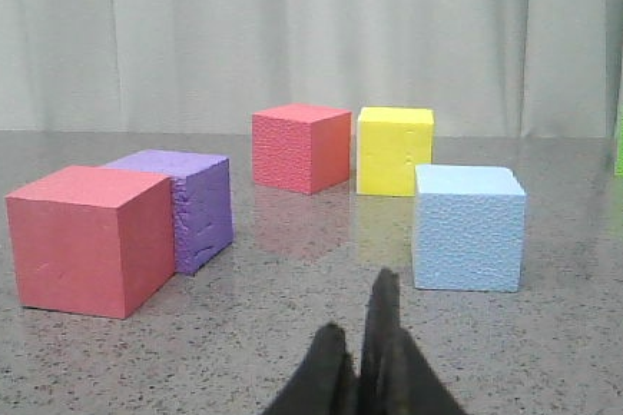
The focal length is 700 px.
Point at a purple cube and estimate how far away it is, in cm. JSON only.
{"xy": [184, 205], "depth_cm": 40.1}
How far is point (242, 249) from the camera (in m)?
0.456
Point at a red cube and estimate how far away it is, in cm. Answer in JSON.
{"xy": [90, 238], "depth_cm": 34.8}
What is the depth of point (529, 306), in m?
0.384
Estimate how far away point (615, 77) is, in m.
0.791
